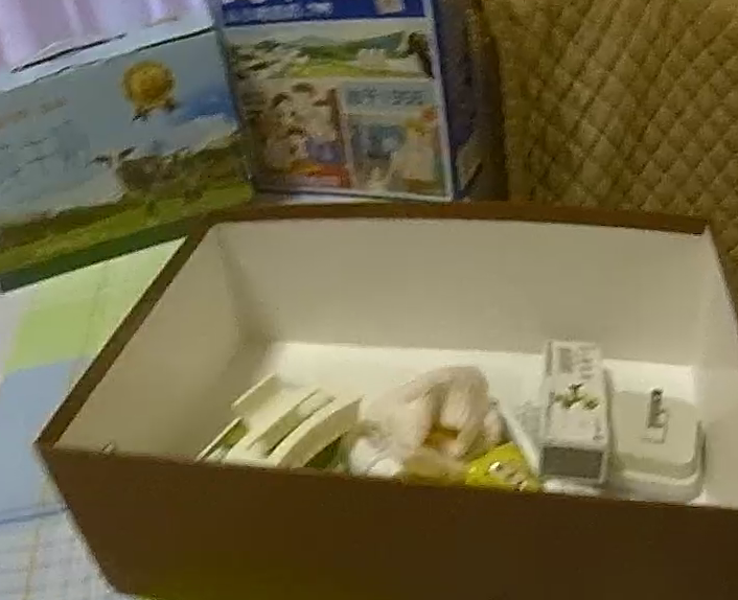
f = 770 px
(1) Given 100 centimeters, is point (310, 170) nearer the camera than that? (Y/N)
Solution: Y
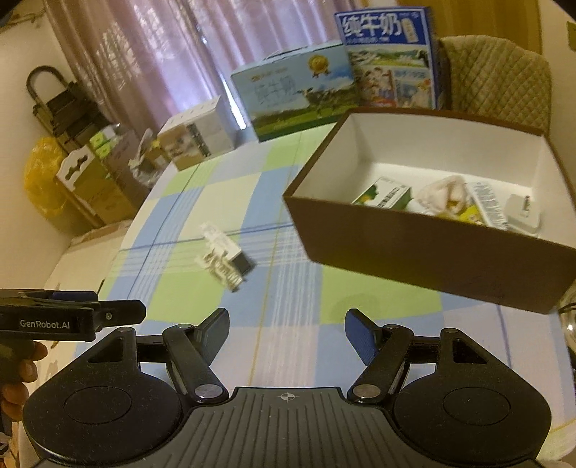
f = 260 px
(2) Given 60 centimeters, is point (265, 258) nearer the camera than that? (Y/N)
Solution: Y
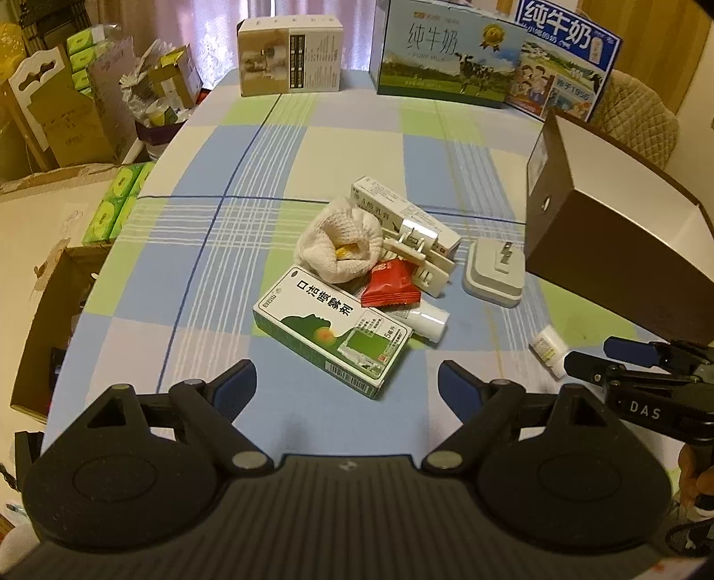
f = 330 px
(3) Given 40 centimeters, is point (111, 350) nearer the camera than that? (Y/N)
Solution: Y
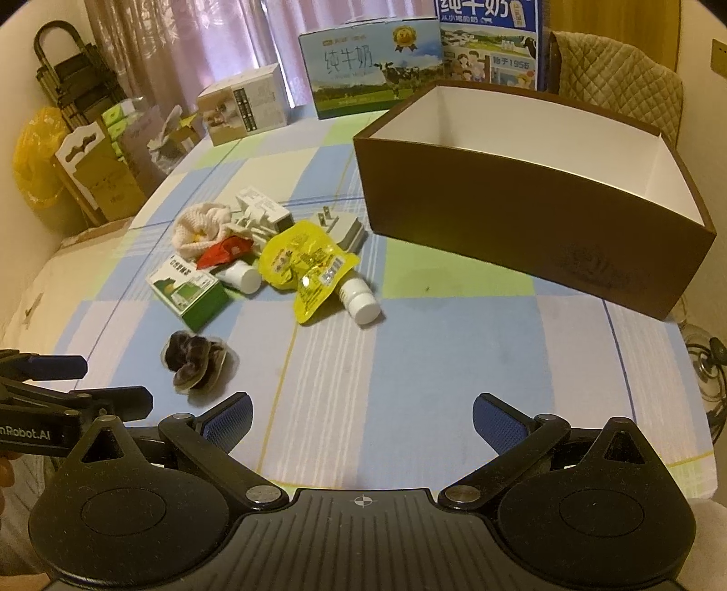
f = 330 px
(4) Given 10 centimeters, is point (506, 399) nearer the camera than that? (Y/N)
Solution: N
